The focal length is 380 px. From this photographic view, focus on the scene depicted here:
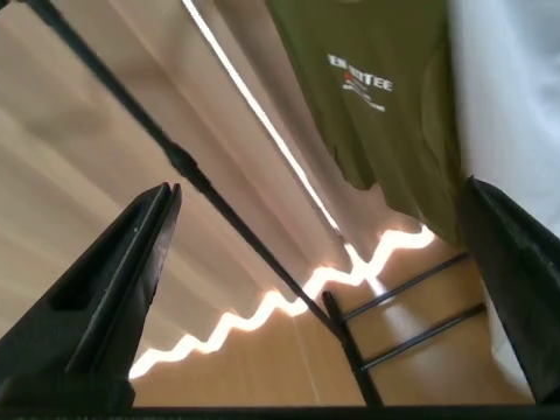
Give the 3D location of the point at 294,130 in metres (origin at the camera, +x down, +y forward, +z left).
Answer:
(-0.184, 0.873, -0.035)

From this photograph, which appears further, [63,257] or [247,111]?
[63,257]

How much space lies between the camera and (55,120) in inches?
29.65

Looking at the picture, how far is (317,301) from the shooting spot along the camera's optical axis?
1293mm

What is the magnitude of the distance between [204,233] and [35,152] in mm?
425

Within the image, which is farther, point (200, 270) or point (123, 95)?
point (200, 270)

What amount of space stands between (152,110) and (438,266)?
0.930 meters

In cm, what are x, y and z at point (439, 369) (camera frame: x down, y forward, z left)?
(42.8, 100.6, -42.9)

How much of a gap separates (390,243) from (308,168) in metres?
0.470

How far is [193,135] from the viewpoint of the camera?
2.771 ft

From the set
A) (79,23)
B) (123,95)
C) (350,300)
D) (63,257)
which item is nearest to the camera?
(123,95)

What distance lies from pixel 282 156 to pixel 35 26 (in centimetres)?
52.5

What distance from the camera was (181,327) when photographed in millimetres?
1318

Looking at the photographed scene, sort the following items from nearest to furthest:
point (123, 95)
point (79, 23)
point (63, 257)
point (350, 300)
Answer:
point (123, 95), point (79, 23), point (63, 257), point (350, 300)

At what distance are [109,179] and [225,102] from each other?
1.055 ft

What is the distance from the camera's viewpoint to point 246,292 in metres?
1.252

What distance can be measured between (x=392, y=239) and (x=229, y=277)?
1.763 feet

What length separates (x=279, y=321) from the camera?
4.301 ft

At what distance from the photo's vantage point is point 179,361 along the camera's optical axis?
1.426 metres

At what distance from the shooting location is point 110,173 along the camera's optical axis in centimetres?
85.5

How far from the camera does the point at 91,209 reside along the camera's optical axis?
0.914m

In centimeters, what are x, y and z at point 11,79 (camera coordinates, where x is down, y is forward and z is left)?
(-23.3, 68.8, 48.1)

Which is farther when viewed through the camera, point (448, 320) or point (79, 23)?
point (448, 320)
